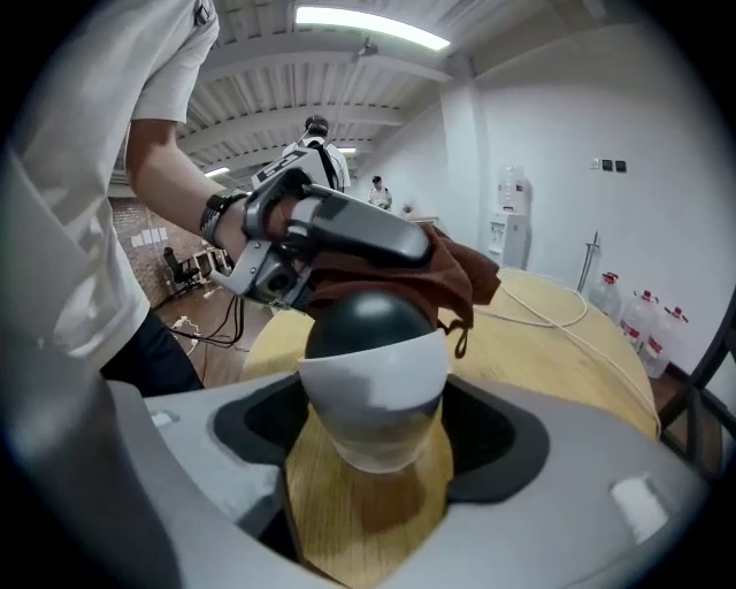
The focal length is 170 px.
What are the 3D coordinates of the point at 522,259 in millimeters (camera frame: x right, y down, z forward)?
(1521, -311, 1431)

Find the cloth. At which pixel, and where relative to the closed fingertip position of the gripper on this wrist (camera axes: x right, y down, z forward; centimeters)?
(443, 270), offset (4.6, -6.4, -1.4)

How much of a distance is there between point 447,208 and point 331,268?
275.6 centimetres

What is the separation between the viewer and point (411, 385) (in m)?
0.061

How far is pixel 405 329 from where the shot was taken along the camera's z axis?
0.069 m

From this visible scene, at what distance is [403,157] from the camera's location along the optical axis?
2.825 m

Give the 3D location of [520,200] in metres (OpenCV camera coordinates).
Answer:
(1.362, -0.827, 1.213)

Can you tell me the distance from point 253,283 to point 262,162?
208.97 inches

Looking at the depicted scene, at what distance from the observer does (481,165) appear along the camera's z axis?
144.1 cm

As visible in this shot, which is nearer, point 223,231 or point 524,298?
point 223,231

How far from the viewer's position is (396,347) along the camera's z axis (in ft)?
0.198

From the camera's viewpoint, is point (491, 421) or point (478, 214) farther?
point (478, 214)

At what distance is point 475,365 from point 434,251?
133 mm

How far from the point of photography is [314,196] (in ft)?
0.387

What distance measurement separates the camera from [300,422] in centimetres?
7.0

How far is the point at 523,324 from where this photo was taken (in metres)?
0.192

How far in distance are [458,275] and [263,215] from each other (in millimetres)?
136

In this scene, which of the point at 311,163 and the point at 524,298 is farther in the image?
the point at 524,298
